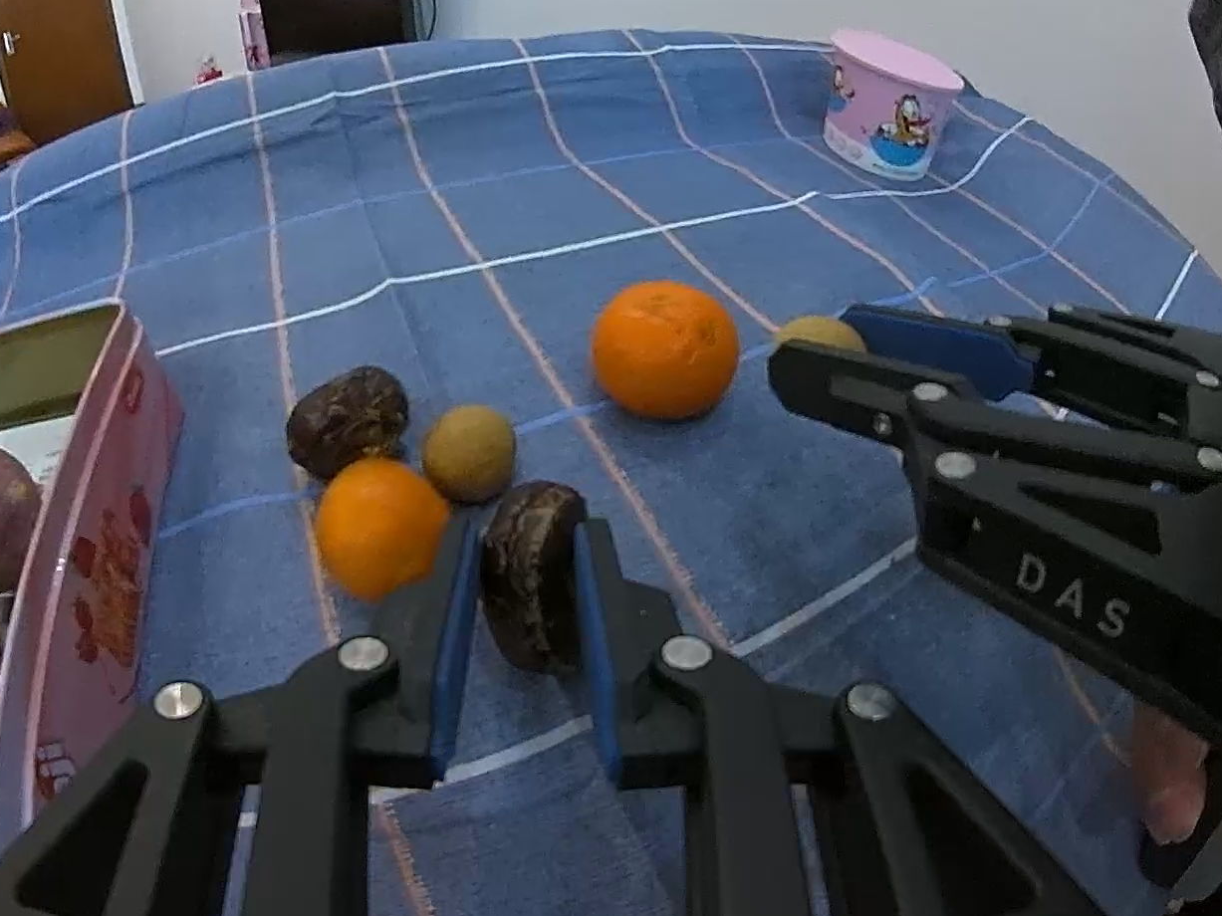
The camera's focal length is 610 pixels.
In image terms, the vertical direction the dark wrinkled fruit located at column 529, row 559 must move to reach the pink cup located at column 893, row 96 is up.
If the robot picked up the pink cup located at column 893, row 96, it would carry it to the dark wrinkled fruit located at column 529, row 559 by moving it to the left in the frame.
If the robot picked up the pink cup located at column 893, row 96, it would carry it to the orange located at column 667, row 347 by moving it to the left in the frame.
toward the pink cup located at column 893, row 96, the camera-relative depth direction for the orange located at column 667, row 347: farther
